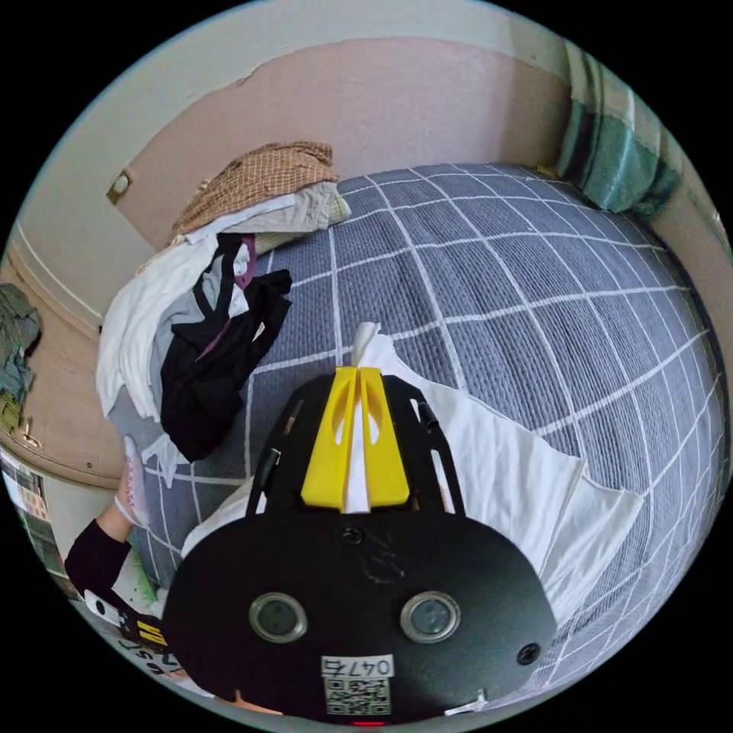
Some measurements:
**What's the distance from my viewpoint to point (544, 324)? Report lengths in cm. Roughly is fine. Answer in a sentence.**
Relative to the camera, point (544, 324) sits at a depth of 26 cm.

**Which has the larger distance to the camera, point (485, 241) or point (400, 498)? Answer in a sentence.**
Of point (485, 241) and point (400, 498), the more remote from the camera is point (485, 241).

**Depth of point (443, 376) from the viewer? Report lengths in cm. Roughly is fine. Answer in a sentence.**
From the viewpoint of this photo, point (443, 376) is 27 cm away.

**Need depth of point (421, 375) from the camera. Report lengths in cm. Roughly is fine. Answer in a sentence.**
The distance between the camera and point (421, 375) comes out to 28 cm.

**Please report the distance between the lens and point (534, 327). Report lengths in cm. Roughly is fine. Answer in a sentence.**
The distance between the camera and point (534, 327) comes out to 27 cm.

